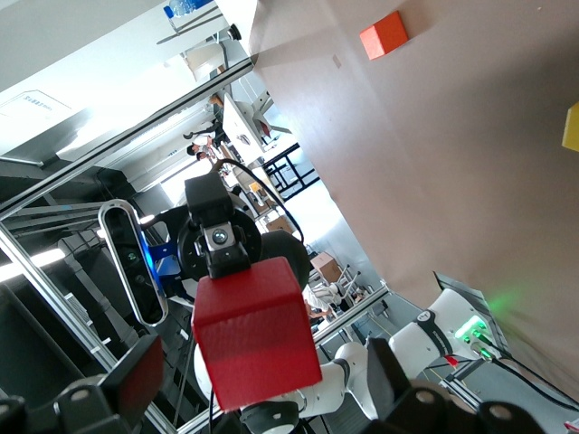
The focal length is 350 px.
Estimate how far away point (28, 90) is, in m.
2.465
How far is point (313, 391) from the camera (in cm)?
80.8
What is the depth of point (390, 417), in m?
0.096
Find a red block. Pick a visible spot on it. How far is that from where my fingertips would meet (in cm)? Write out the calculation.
Where the fingertips would meet: pixel (268, 345), depth ≈ 16.4 cm
Red block: pixel (251, 332), depth ≈ 17.4 cm
Ahead = object depth - fingertip depth = 17.4 - 16.4 = 1.0 cm
Right of the fingertips ≈ -0.9 cm
Down from the fingertips ≈ -0.3 cm
Distance = sqrt(ahead^2 + right^2 + down^2) = sqrt(1.0^2 + (-0.9)^2 + (-0.3)^2) = 1.4 cm
